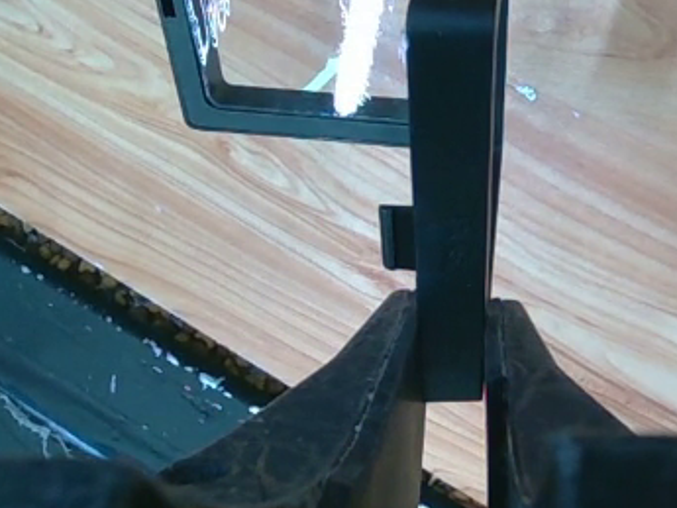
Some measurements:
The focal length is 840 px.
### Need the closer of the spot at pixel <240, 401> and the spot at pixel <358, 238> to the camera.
spot at pixel <358, 238>

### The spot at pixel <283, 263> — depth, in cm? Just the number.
30.0

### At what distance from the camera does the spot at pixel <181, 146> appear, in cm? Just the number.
30.8

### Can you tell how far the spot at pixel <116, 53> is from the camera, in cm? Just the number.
31.1

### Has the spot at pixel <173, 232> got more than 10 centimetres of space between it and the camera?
yes

